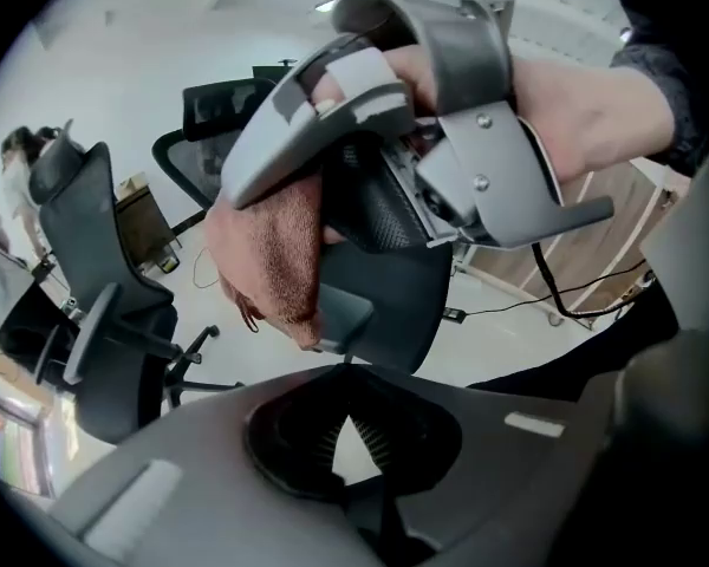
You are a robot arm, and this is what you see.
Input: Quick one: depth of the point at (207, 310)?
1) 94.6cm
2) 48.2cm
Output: 1)
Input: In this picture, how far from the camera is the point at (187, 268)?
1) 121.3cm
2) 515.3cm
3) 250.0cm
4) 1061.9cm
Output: 1)
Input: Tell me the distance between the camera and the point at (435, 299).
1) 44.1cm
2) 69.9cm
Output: 1)
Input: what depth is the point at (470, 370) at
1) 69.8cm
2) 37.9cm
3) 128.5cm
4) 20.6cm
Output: 1)
